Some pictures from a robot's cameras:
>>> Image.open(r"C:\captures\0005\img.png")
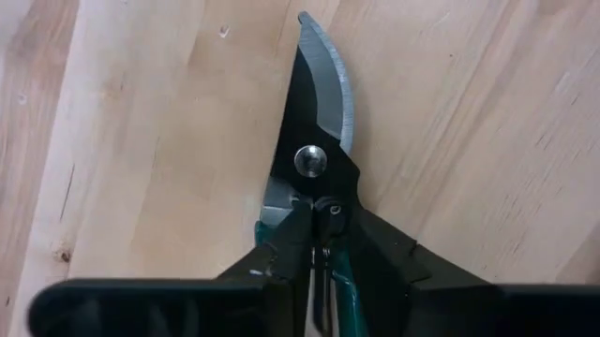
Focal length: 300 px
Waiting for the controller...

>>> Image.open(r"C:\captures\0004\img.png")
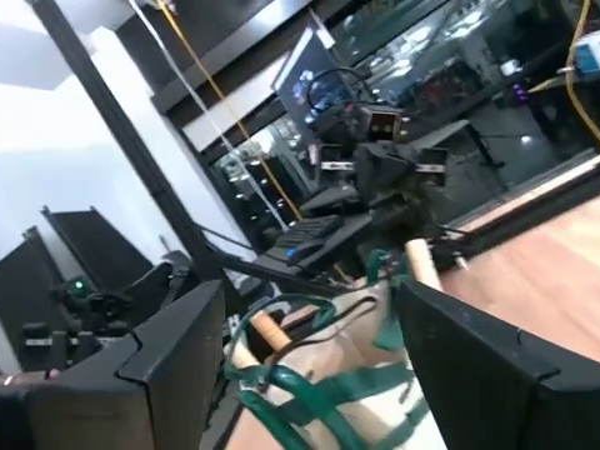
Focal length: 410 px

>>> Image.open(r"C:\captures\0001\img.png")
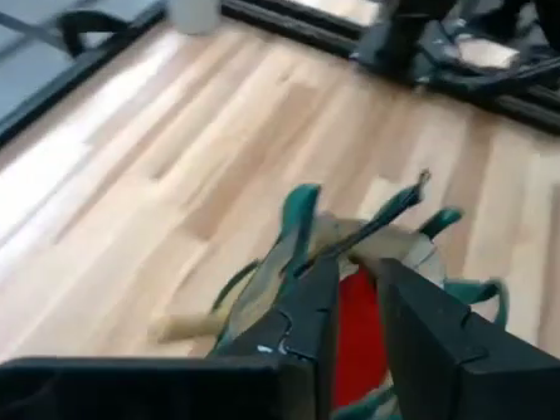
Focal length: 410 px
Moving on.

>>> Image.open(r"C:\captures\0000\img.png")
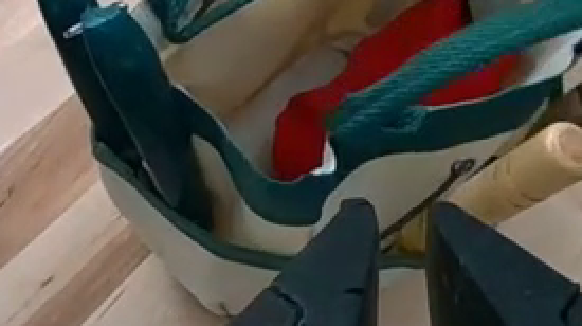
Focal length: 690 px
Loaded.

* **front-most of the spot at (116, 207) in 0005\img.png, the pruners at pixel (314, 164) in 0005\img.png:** pruners at pixel (314, 164) in 0005\img.png
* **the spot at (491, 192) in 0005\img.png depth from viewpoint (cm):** 12
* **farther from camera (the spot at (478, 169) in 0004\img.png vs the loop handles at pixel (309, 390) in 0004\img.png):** spot at (478, 169) in 0004\img.png
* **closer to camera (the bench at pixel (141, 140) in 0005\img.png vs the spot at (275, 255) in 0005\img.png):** spot at (275, 255) in 0005\img.png
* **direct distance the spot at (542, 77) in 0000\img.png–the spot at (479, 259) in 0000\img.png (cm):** 15
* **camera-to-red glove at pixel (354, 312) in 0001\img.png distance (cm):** 29
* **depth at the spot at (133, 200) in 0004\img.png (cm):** 344
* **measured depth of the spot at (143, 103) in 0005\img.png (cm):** 12
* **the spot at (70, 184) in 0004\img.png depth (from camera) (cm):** 312
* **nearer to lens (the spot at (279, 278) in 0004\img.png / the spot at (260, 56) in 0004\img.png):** spot at (279, 278) in 0004\img.png
